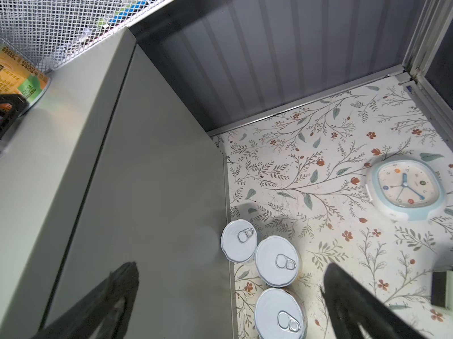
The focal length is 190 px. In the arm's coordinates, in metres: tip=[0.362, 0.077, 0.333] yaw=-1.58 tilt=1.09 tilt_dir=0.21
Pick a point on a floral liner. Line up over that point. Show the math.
Floral liner: at (336, 140)
Spot straight below the gripper: (297, 290)
Gap right in the picture ≈ 0.139 m
Gap up in the picture ≈ 0.274 m
Picture right, in the arm's axes = (cos(yaw), sin(yaw)) = (cos(-1.58), sin(-1.58)) = (-0.009, -1.000)
Picture up, in the arm's axes = (-sin(yaw), cos(yaw)) = (1.000, -0.009)
Move = gap right × picture right + gap up × picture up = 0.139 × (-0.009, -1.000) + 0.274 × (1.000, -0.009) = (0.273, -0.141) m
Target = tip + move = (0.362, 0.077) + (0.273, -0.141) = (0.635, -0.064) m
Length of the move = √(0.273² + (-0.141)²) = 0.307 m
Lined up before moving (within 0.02 m)? 0.307 ≥ 0.02, so no
